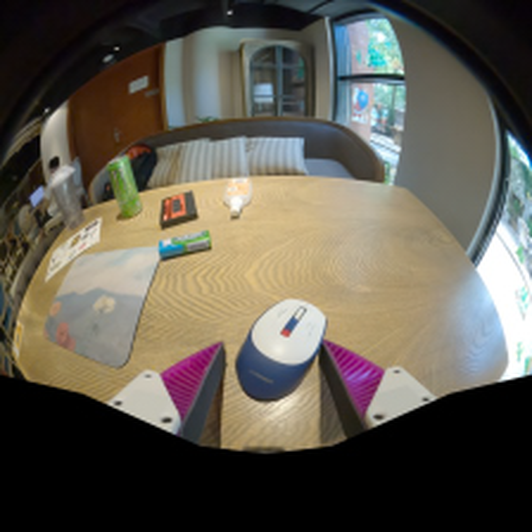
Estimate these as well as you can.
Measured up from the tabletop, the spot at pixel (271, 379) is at 0.046 m.
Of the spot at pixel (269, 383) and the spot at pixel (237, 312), the spot at pixel (269, 383) is higher.
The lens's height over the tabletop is 0.202 m.
